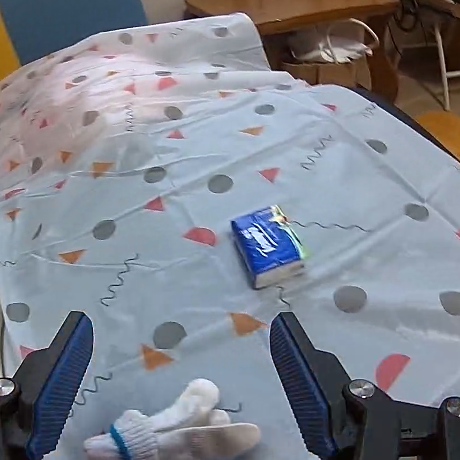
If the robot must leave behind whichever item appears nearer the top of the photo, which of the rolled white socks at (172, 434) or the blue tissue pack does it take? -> The rolled white socks.
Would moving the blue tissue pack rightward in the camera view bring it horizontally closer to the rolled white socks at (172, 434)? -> No.
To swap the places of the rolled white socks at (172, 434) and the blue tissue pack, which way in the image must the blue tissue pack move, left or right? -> Left.
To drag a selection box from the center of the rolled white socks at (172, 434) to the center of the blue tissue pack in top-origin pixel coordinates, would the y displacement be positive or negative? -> Negative.
